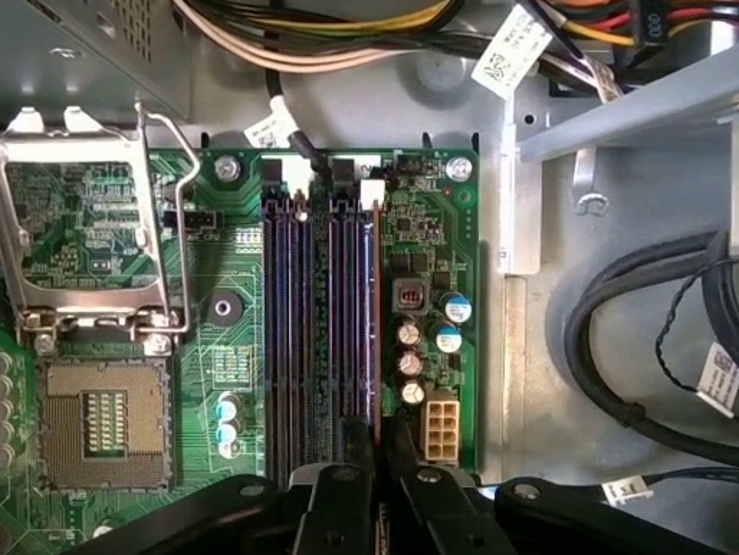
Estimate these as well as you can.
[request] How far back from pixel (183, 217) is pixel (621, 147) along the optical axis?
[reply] Approx. 3.7 cm.
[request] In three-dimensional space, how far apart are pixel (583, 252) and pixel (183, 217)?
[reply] Approx. 13.1 cm.
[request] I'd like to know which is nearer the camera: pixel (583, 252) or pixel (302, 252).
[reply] Pixel (302, 252).
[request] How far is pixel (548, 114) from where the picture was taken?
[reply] Approx. 18.3 cm.
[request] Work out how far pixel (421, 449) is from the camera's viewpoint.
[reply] Approx. 17.4 cm.
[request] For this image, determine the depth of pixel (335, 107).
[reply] Approx. 18.3 cm.
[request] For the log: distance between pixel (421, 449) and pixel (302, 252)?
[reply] Approx. 6.9 cm.
